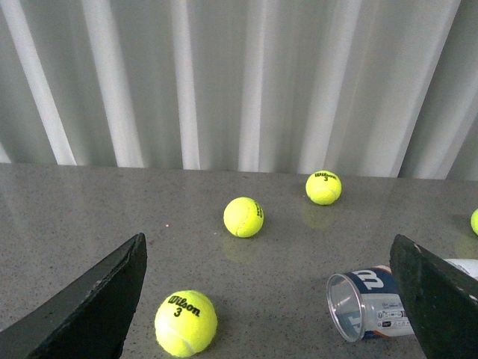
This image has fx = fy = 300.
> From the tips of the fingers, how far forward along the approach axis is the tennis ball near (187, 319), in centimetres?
11.9 cm
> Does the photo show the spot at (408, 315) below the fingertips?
yes
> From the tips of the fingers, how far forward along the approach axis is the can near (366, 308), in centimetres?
12.4 cm
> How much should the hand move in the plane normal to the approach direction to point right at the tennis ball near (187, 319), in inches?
left by 2.4 in / down by 8.1 in
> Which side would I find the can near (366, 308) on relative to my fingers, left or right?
right
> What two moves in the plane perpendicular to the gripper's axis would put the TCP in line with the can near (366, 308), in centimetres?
right by 12.4 cm / down by 19.6 cm
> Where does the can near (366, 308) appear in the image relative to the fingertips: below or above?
below
